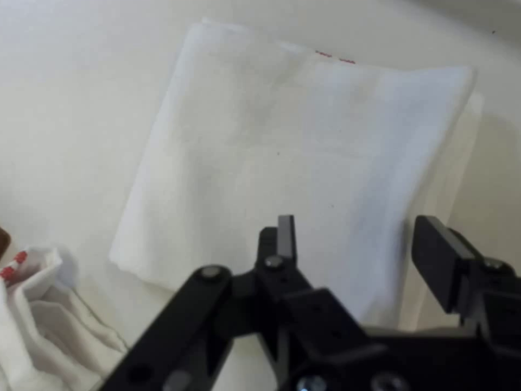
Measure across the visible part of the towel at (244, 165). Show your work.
True size ≈ 14.7 cm
Opposite edges: (145, 147), (414, 197)
Size in pixels = √((414 − 145)² + (197 − 147)²) = 274 px
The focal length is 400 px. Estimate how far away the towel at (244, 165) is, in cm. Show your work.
Depth = focal length × true size ÷ size in pixels = 400 × 14.7 ÷ 274 = 21.5 cm
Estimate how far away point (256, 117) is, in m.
0.220
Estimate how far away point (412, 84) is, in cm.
19.8
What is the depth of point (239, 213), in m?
0.219
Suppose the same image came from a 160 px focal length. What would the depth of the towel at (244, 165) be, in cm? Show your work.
Depth = focal length × true size ÷ size in pixels = 160 × 14.7 ÷ 274 = 8.6 cm
